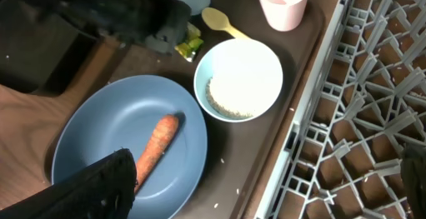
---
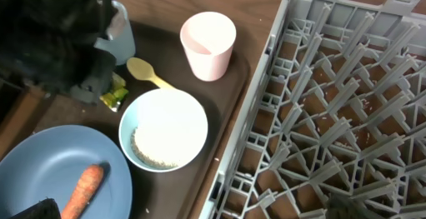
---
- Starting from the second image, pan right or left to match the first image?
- Left.
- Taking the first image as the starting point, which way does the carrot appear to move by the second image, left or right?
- Left.
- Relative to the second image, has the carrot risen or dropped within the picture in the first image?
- Risen.
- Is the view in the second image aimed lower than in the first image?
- No.
